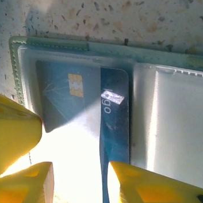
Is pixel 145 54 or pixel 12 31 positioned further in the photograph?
pixel 12 31

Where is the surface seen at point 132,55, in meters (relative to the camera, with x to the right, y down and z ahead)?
(0.012, -0.018, 0.092)

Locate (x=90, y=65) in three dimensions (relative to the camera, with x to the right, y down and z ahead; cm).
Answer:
(-0.5, -1.6, 10.1)

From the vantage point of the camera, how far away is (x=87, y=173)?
13.1cm

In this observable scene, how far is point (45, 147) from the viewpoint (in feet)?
0.488

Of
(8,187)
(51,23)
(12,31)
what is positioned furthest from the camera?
(12,31)

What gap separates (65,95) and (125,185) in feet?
0.193

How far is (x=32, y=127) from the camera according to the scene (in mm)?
121

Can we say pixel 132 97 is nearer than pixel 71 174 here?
Yes

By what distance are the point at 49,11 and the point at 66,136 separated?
0.224 feet

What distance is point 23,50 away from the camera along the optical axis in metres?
0.131

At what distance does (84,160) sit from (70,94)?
0.040 meters

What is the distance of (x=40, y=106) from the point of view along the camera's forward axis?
0.439ft

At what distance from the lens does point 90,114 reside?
0.364 feet

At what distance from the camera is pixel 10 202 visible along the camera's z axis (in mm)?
71

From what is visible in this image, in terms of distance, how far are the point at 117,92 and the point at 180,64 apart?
2.7 cm

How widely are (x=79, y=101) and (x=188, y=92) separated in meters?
0.050

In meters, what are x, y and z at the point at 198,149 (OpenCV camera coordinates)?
(0.036, 0.018, 0.090)

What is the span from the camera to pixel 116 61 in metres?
0.093

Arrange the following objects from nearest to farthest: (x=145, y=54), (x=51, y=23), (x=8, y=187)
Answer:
1. (x=8, y=187)
2. (x=145, y=54)
3. (x=51, y=23)

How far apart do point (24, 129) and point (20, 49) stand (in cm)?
5.1

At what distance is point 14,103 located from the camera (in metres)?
0.132

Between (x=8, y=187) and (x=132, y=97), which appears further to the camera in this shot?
(x=132, y=97)
